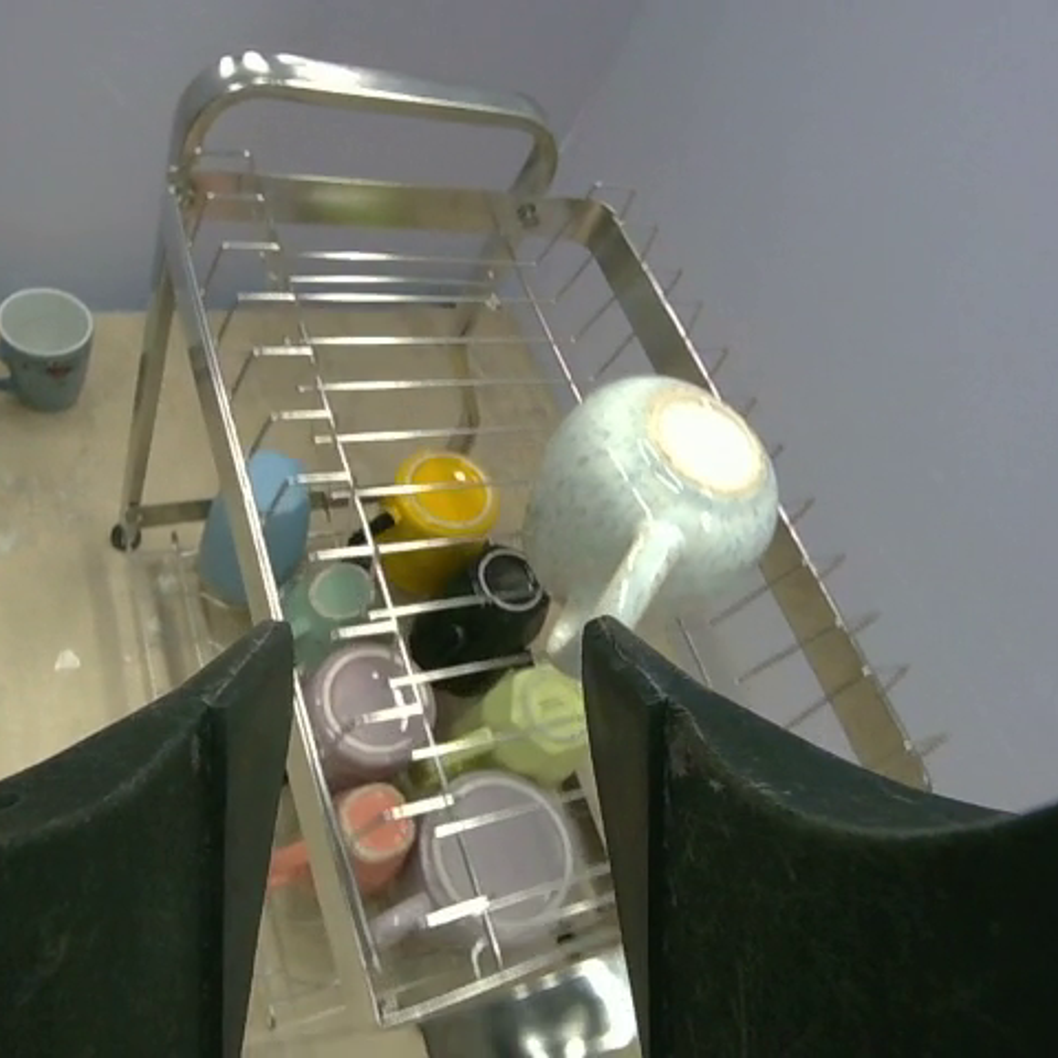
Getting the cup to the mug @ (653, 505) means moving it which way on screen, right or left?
Right.
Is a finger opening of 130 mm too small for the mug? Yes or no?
No.
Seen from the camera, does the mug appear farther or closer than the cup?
Closer.
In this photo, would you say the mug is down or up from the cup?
Down.
